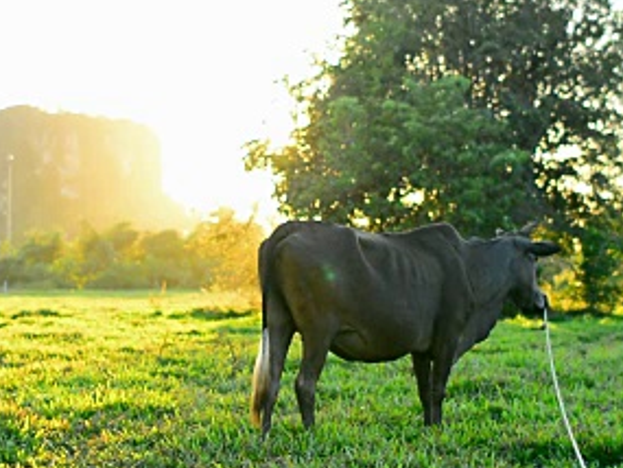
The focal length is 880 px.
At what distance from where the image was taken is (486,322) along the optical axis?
27.7ft

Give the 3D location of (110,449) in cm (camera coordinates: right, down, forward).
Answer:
(-147, 158, 649)

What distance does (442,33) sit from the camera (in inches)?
939

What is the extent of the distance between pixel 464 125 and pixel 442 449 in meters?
14.5

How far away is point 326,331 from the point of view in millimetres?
6951

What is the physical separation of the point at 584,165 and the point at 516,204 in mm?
3599

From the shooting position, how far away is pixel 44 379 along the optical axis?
10.4 meters

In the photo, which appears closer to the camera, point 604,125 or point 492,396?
point 492,396

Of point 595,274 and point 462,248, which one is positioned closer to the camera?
point 462,248

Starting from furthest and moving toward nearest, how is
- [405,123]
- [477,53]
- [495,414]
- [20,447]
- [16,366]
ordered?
1. [477,53]
2. [405,123]
3. [16,366]
4. [495,414]
5. [20,447]

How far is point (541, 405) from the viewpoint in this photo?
27.4ft

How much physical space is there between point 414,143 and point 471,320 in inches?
482

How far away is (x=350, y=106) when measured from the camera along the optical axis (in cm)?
2092

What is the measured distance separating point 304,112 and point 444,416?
17.0 metres

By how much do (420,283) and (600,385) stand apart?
3.60 metres

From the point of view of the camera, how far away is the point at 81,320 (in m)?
22.5

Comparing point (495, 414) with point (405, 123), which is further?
point (405, 123)

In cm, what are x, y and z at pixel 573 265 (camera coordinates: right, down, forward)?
(760, 91, 2553)

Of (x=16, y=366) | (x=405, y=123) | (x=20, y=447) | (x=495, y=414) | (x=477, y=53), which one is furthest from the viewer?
(x=477, y=53)

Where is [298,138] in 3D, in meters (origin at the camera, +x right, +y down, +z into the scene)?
(-0.35, -2.61, 23.93)

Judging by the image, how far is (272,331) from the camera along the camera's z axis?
7.11 meters

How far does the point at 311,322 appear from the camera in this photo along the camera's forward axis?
22.8 ft

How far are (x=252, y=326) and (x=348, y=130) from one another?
5.48m
